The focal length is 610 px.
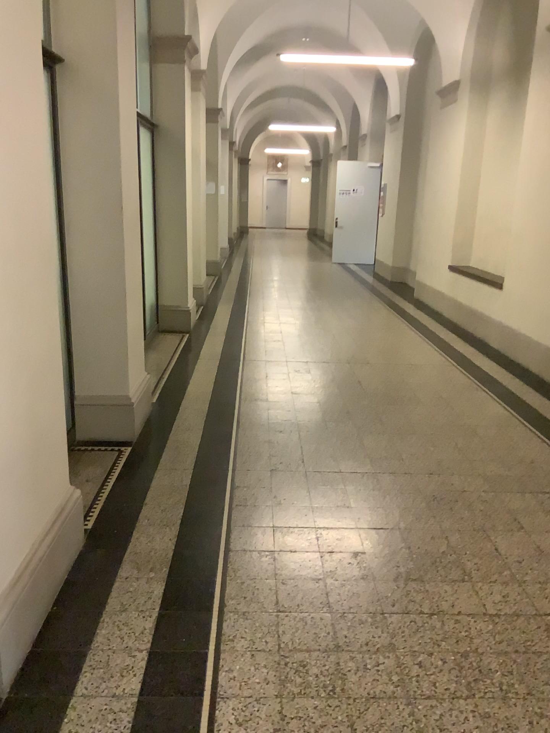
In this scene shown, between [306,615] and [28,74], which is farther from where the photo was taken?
[306,615]

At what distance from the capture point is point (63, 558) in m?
2.37

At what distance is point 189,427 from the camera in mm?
3990

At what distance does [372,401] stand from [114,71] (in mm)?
2773

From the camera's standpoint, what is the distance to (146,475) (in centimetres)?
334

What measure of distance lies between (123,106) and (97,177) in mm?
416

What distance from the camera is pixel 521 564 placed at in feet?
8.65

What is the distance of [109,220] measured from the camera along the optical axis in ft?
11.5

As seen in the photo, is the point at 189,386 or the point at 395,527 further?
the point at 189,386

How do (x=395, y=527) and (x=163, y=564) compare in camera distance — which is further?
(x=395, y=527)

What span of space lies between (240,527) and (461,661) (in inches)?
44.8

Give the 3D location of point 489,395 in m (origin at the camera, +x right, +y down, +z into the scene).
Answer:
(1.68, 0.29, 4.72)

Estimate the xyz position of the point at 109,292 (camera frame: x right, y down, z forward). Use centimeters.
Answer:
(-98, -39, 360)

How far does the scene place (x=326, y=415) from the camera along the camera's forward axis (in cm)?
427

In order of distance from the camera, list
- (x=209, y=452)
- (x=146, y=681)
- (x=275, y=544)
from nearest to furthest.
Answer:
(x=146, y=681)
(x=275, y=544)
(x=209, y=452)

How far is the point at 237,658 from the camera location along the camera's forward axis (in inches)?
79.8

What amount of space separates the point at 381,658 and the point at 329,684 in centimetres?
23

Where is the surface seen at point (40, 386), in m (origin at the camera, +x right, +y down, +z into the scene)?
(-0.83, 0.10, 2.16)

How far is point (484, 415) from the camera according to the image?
4.36m

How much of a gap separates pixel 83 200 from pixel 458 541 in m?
2.71

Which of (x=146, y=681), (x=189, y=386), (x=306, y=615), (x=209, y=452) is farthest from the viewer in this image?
(x=189, y=386)

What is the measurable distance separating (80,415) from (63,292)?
764 mm

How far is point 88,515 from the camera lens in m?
2.86
